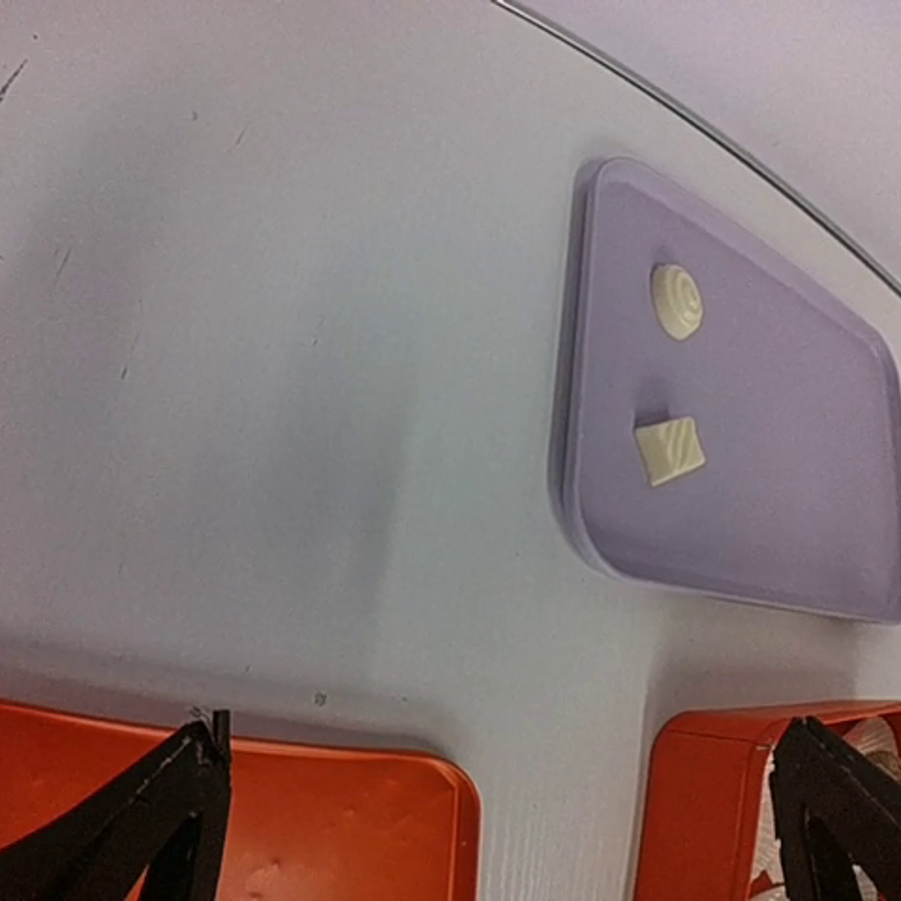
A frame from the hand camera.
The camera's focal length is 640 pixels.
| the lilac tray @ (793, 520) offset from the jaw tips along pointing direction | 22.0 cm |
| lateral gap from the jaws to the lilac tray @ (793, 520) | 16.3 cm to the right |
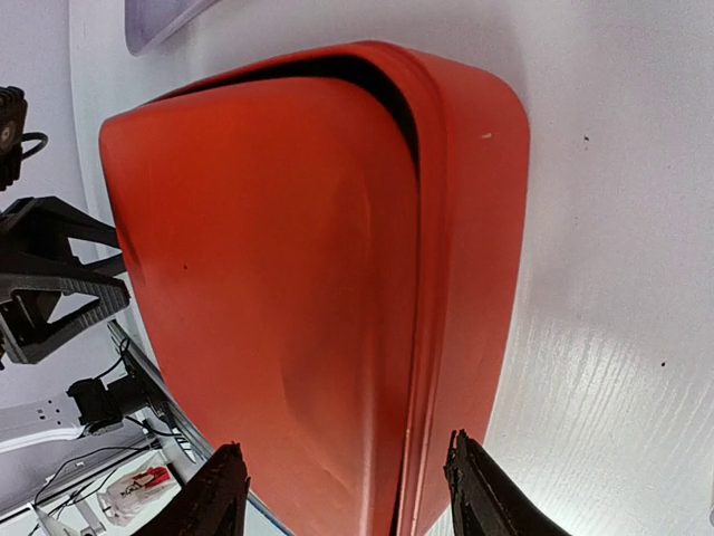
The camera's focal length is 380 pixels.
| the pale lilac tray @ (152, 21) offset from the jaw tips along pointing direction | 23.2 cm |
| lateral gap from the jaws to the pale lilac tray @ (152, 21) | 15.0 cm to the left |
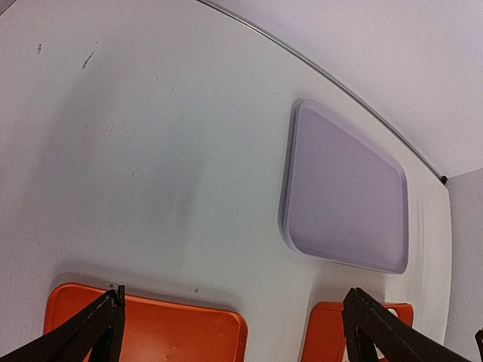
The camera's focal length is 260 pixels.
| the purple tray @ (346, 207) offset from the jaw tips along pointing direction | 23.3 cm |
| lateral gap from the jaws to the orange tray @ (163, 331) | 6.3 cm to the left |
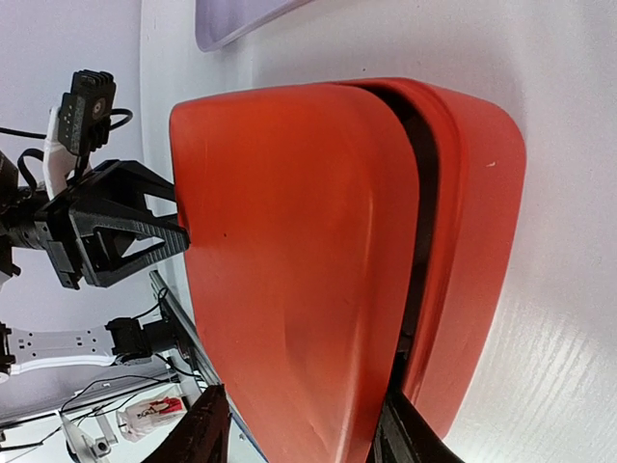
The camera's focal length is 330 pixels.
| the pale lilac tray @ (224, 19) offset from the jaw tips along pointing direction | 24.3 cm |
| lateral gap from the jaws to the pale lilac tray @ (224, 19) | 6.4 cm to the left |
